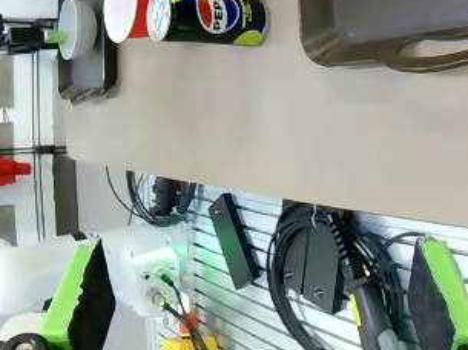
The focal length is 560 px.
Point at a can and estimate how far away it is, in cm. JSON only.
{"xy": [178, 14], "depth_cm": 50.6}
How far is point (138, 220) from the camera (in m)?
1.151
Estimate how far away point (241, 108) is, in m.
0.611
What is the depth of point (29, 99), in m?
3.929
